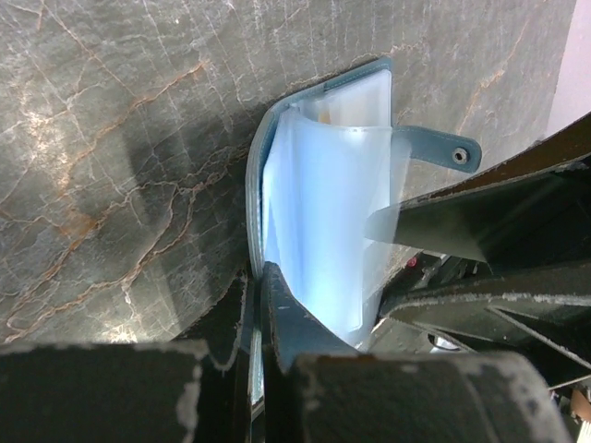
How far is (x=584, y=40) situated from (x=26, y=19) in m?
0.673

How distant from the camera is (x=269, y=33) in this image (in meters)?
0.154

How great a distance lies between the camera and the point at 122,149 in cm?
12.1

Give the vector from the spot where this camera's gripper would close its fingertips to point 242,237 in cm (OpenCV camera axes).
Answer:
(-0.9, -1.2, 2.5)

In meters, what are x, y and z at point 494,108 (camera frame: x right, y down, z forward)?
(0.184, -0.105, 0.387)

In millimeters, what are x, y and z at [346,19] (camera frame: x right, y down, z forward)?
(23, -94, 188)

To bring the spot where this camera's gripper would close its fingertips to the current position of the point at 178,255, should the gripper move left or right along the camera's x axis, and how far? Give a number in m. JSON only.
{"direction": "left", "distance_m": 0.031}

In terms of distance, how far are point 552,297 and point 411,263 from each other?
219 millimetres

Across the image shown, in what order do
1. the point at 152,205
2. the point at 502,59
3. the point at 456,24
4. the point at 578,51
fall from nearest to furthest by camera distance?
the point at 152,205, the point at 456,24, the point at 502,59, the point at 578,51

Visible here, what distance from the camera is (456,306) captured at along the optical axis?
14.7cm

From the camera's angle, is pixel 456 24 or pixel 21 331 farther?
pixel 456 24

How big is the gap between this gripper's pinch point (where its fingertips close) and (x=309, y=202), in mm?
33

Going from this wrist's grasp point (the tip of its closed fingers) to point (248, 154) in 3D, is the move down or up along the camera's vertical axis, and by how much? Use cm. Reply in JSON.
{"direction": "up", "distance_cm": 4.5}

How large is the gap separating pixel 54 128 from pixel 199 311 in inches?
3.60

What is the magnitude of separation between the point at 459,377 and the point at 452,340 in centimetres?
14.6

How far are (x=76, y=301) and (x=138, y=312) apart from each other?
25 millimetres

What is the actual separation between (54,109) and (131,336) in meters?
0.083

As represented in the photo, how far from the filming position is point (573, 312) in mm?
153

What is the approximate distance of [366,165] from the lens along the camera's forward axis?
0.150 meters

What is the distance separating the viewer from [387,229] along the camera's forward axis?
168 mm

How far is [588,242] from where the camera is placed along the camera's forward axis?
0.172m

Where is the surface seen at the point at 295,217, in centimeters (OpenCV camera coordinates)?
(-0.1, -0.2, 15.8)

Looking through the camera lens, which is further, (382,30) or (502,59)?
(502,59)

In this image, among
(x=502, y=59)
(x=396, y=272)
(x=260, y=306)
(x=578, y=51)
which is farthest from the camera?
(x=578, y=51)

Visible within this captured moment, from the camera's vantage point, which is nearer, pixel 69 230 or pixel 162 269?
pixel 69 230

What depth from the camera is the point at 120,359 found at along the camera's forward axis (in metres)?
0.032

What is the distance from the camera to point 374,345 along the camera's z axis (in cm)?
32.0
